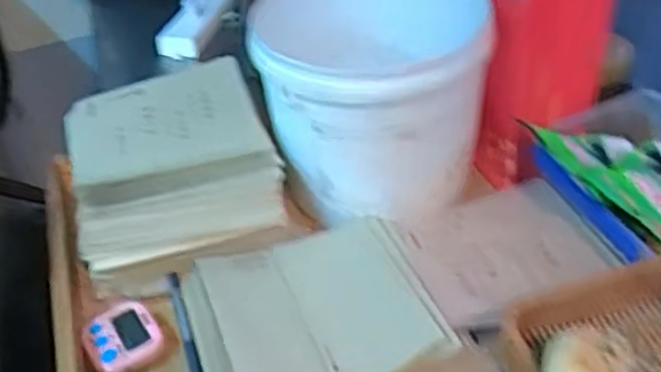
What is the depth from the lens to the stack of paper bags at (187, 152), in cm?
73.9
